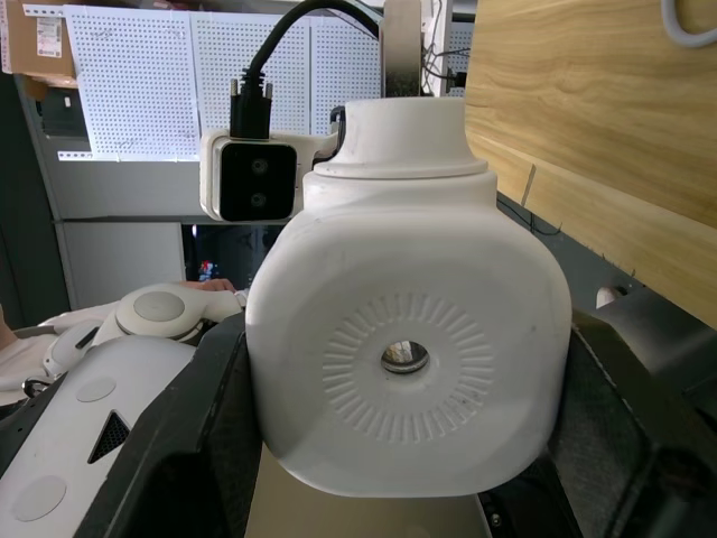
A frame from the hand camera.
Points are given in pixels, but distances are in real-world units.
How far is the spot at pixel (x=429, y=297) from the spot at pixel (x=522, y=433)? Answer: I'd say 3 centimeters.
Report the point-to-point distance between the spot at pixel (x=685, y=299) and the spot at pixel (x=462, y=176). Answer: Looks like 29 centimeters.
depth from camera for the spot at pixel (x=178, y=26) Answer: 117 centimeters or so.
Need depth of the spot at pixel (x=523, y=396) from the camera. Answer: The depth is 8 centimeters.
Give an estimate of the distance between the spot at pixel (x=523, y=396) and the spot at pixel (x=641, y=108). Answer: They're about 33 centimeters apart.
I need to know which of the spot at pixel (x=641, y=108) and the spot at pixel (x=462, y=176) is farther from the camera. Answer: The spot at pixel (x=641, y=108) is the more distant one.
